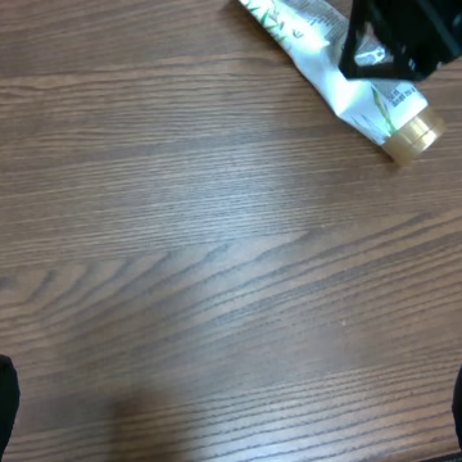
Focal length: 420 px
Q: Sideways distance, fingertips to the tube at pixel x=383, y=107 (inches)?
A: It's 5.0 inches right.
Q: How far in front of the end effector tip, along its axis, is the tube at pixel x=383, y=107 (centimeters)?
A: 28.1 centimeters ahead.
